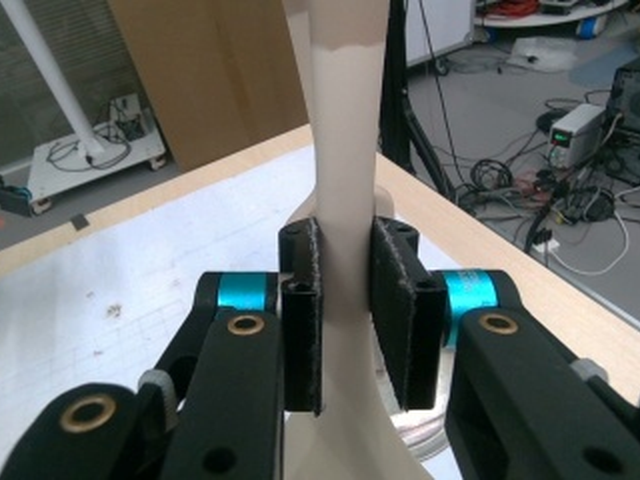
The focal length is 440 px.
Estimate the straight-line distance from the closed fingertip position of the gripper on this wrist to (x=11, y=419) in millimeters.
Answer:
431

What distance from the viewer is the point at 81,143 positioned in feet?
7.282

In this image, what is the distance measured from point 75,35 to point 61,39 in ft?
0.229

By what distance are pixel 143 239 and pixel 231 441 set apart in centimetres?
56.7

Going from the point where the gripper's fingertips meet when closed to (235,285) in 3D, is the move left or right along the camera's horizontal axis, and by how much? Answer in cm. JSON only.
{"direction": "left", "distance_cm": 2.0}

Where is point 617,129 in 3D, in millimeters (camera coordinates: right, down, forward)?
(922, -346, 1385)

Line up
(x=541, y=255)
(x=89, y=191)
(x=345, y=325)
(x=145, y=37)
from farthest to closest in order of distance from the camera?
(x=89, y=191) → (x=145, y=37) → (x=541, y=255) → (x=345, y=325)

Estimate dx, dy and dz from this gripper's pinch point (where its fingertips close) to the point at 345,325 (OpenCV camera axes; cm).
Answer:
(0.3, 1.6, 0.1)

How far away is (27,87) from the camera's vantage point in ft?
7.204

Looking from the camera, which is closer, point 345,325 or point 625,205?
point 345,325

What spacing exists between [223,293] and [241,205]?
0.516m

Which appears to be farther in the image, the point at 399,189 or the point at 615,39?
the point at 615,39

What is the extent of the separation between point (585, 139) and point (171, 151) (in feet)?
5.698

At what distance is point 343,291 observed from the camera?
0.111m

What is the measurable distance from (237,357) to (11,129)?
2832 millimetres

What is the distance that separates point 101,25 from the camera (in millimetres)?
2139

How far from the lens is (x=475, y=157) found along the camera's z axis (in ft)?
5.618

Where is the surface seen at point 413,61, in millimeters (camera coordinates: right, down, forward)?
(467, -906, 2215)

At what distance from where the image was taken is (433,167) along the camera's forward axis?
148.3 centimetres

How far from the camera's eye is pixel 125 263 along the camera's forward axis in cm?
53.6

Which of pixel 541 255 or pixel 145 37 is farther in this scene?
pixel 145 37

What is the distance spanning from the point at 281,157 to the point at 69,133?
7.405ft

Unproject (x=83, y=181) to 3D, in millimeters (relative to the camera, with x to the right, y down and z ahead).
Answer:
(-1076, -268, 1916)

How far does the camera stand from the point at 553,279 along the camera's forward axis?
424mm

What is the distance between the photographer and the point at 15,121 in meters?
2.250

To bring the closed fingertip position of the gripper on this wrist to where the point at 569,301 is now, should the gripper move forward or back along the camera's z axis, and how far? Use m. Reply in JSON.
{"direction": "forward", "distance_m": 0.291}

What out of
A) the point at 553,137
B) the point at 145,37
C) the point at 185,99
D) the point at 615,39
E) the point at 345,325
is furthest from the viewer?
the point at 615,39
